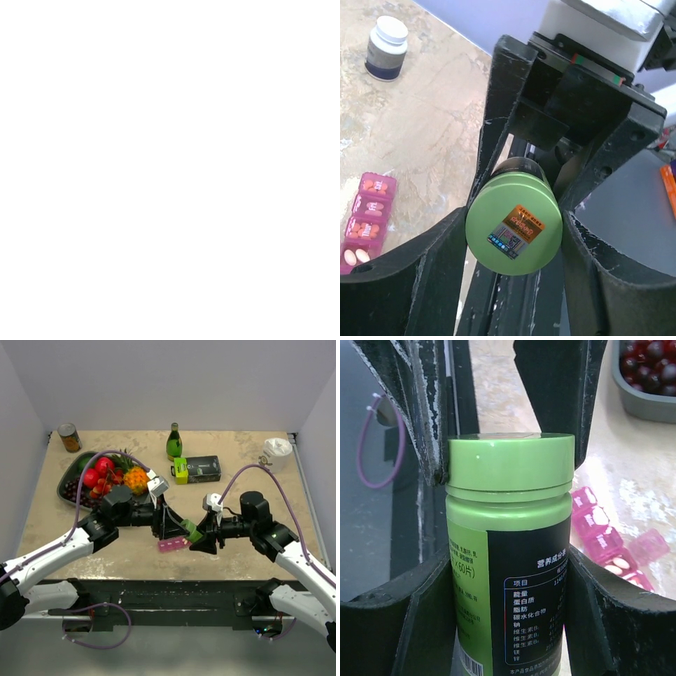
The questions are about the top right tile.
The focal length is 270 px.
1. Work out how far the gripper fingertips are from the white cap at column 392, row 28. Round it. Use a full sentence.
From the end effector fingertips to the white cap at column 392, row 28 it is 37 centimetres.
